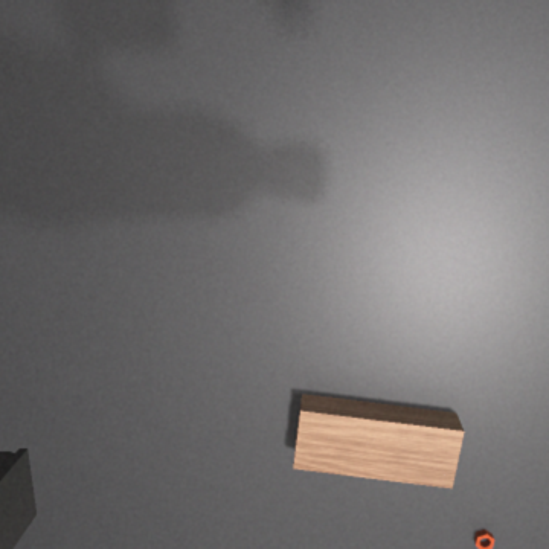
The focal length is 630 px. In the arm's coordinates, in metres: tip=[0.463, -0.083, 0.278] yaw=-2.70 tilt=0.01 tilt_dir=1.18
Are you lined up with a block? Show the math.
Block: at (377, 441)
Spot straight below the gripper: (326, 224)
Error right in the image ≈ 0.027 m
Error up in the image ≈ -0.110 m
Image right, in the arm's axes = (cos(yaw), sin(yaw)) = (cos(-2.70), sin(-2.70)) = (-0.904, -0.427)
Image up, in the arm's axes = (-sin(yaw), cos(yaw)) = (0.427, -0.904)
Move = error right · image right + error up · image up = 0.027 · (-0.904, -0.427) + (-0.110) · (0.427, -0.904) = (-0.071, 0.088) m
Target = tip + move = (0.463, -0.083) + (-0.071, 0.088) = (0.392, 0.005) m
Length of the move = √((-0.071)² + 0.088²) = 0.113 m
Lined up (within 0.02 m)? 0.113 ≥ 0.02, so no
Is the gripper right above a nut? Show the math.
Nut: at (484, 536)
Spot straight below the gripper: (326, 224)
Error right in the image ≈ 0.088 m
Error up in the image ≈ -0.178 m
Image right, in the arm's axes = (cos(yaw), sin(yaw)) = (cos(-2.70), sin(-2.70)) = (-0.904, -0.427)
Image up, in the arm's axes = (-sin(yaw), cos(yaw)) = (0.427, -0.904)
Move = error right · image right + error up · image up = 0.088 · (-0.904, -0.427) + (-0.178) · (0.427, -0.904) = (-0.156, 0.123) m
Target = tip + move = (0.463, -0.083) + (-0.156, 0.123) = (0.307, 0.040) m
Length of the move = √((-0.156)² + 0.123²) = 0.199 m
Lined up (within 0.02 m)? 0.199 ≥ 0.02, so no
